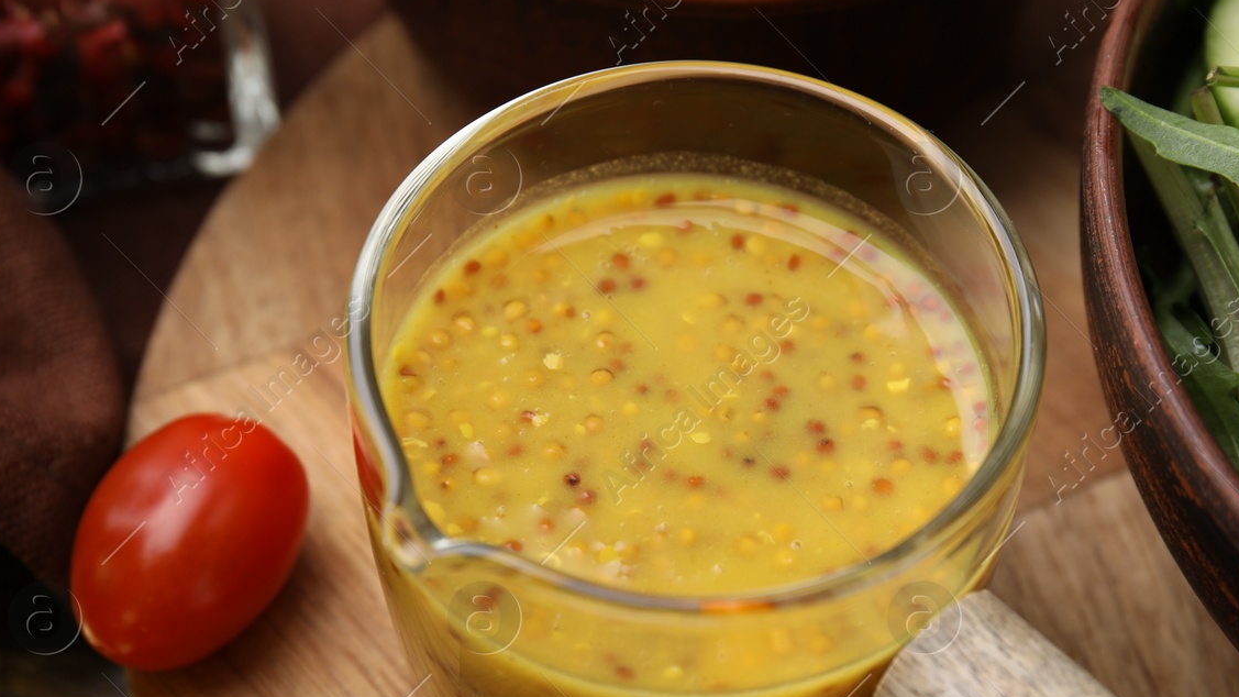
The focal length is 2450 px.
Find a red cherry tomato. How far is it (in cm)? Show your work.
Position in the image: (186, 541)
Endpoints: (100, 653), (269, 431)
Size in pixels = √((269 - 100)² + (653 - 431)²) = 279 px
Physical size ≈ 3.2 cm
Distance from the camera = focal length × physical size / size in pixels = 2450 × 3.2 / 279 = 28.1 cm
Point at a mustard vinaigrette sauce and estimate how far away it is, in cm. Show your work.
Position in the image: (689, 386)
Endpoints: (384, 380), (991, 396)
Size in pixels = √((991 - 384)² + (396 - 380)²) = 607 px
Physical size ≈ 6.6 cm
Distance from the camera = focal length × physical size / size in pixels = 2450 × 6.6 / 607 = 26.6 cm
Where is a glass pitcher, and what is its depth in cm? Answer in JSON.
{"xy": [678, 660], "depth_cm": 23.8}
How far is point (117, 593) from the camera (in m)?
0.276
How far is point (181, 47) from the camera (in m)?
0.339
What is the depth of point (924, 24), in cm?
30.8
